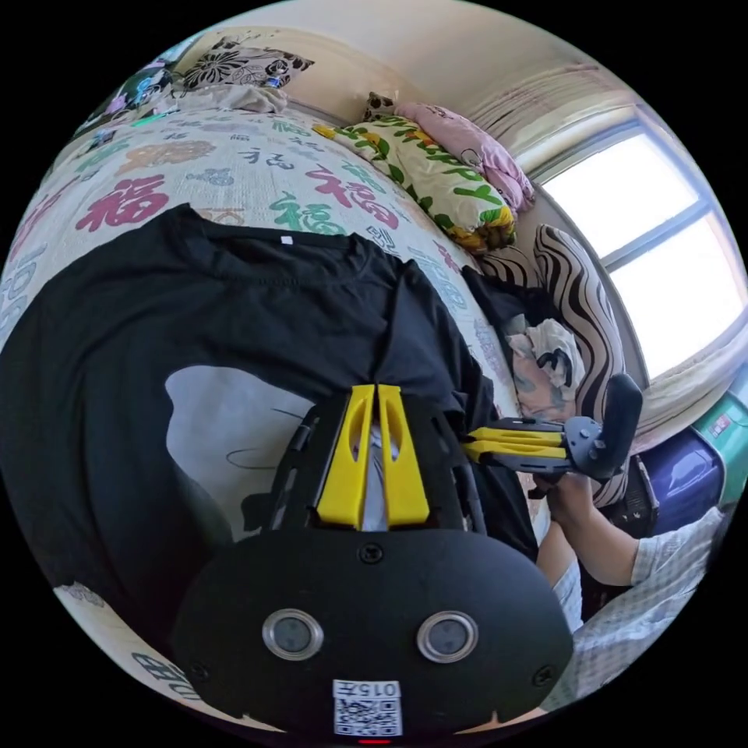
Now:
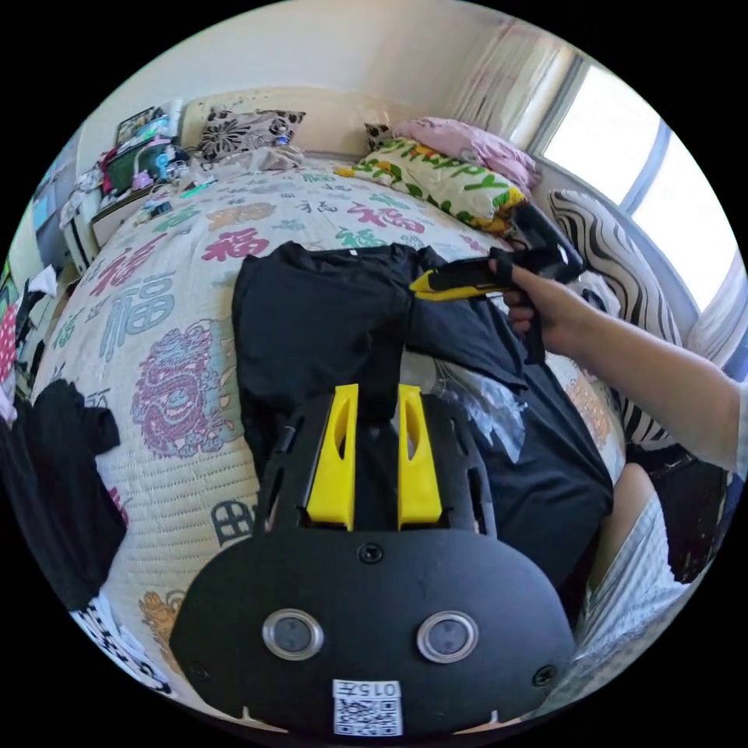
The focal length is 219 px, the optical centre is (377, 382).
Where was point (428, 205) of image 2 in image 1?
[406, 195]
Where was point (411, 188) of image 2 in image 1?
[394, 170]
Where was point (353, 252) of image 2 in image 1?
[287, 239]
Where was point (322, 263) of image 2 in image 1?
[224, 255]
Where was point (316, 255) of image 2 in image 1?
[223, 234]
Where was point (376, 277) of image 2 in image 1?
[311, 298]
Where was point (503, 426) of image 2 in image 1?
hidden
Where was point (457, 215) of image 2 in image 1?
[435, 217]
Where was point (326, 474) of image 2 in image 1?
moved
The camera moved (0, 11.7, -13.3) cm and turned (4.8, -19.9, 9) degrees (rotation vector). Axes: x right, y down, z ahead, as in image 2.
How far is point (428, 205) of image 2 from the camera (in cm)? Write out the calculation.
In image 1: (406, 195)
Lens distortion: too large to triangulate
Depth ≈ 79.5 cm
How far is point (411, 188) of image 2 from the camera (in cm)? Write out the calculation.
In image 1: (394, 170)
Lens distortion: too large to triangulate
Depth ≈ 82.2 cm
